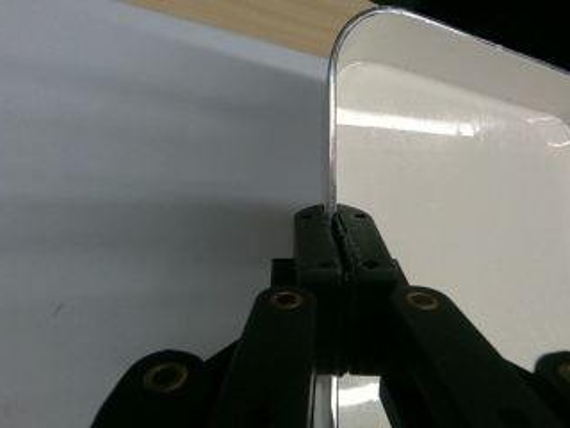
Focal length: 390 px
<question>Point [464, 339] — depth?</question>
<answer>6.0 centimeters</answer>
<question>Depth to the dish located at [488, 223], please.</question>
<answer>15.1 centimeters</answer>
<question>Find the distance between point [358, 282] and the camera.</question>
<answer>7.5 centimeters</answer>
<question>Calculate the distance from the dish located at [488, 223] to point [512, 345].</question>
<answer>4.6 centimeters</answer>
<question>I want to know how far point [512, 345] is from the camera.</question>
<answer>14.0 centimeters</answer>
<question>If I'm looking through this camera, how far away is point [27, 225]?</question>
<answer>14.1 centimeters</answer>
